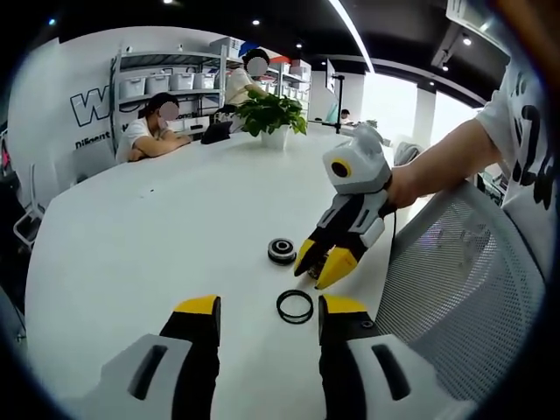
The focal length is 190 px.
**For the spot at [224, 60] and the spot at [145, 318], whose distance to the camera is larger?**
spot at [224, 60]

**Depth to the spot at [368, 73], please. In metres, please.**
3.69

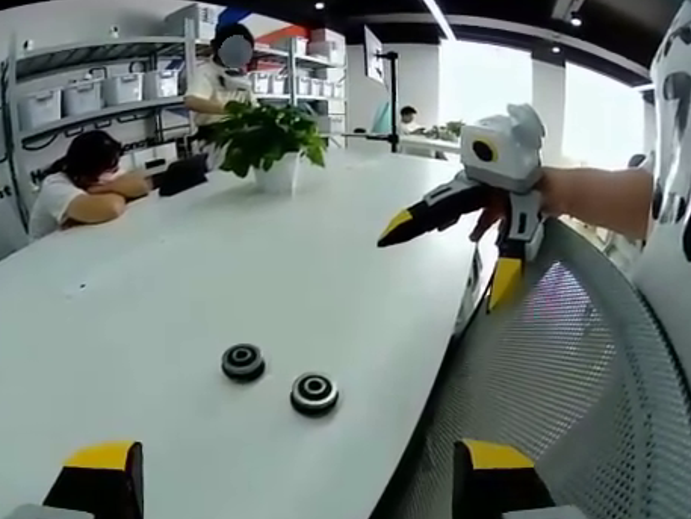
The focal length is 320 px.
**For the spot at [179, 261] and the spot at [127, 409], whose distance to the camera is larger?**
spot at [179, 261]

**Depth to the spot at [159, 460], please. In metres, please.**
0.20

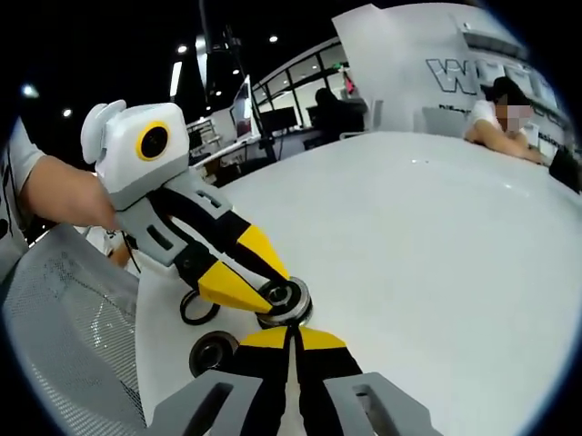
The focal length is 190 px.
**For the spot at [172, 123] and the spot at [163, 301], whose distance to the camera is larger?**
spot at [163, 301]

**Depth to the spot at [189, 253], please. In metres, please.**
0.11

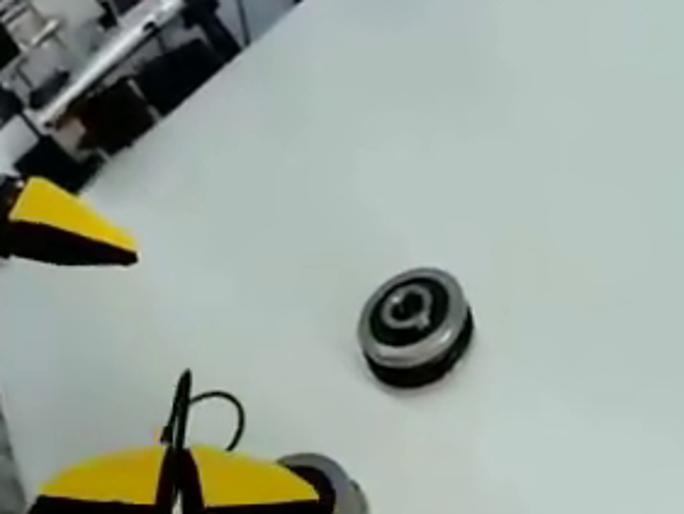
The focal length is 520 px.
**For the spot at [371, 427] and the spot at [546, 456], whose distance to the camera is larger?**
spot at [371, 427]

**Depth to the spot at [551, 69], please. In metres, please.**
0.28

